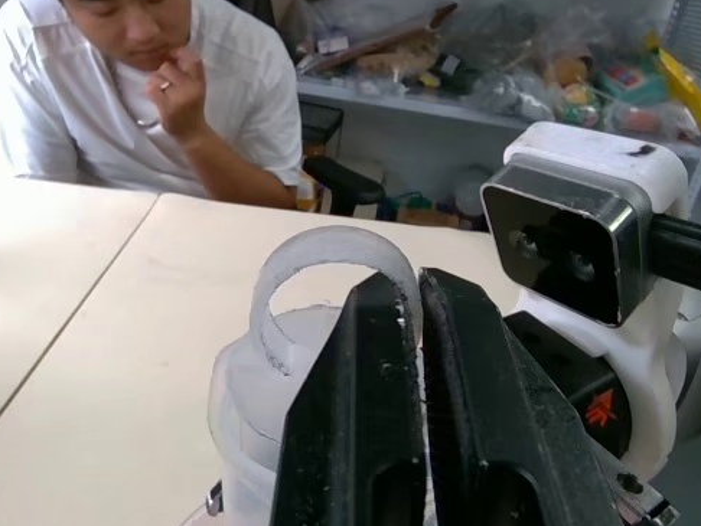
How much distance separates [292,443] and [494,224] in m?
0.113

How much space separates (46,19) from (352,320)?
868mm

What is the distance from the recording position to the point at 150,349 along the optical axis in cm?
40.4

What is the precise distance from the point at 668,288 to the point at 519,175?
50mm

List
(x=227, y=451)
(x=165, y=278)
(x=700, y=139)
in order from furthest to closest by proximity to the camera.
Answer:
(x=700, y=139), (x=165, y=278), (x=227, y=451)

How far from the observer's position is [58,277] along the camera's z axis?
0.464 metres

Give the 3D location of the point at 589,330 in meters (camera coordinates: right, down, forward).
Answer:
(0.069, 0.020, 0.164)

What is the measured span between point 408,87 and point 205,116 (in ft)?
2.542

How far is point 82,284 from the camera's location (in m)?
0.459

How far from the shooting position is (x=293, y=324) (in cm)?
9.9

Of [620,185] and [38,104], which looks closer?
[620,185]

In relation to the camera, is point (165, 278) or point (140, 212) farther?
point (140, 212)

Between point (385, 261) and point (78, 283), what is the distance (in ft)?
1.406

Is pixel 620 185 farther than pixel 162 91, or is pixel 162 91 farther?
pixel 162 91

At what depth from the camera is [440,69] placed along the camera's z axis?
1.532 metres

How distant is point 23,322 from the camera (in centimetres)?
40.8

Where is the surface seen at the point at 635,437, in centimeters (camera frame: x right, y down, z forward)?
(8.3, 5.1, 16.5)

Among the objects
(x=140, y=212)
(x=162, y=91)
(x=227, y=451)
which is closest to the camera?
(x=227, y=451)

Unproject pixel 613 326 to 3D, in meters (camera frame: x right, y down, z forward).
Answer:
(0.068, 0.016, 0.146)

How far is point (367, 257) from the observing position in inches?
4.00

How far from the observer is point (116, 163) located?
0.889m

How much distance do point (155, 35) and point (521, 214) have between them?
0.677 m

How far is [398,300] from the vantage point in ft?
0.272
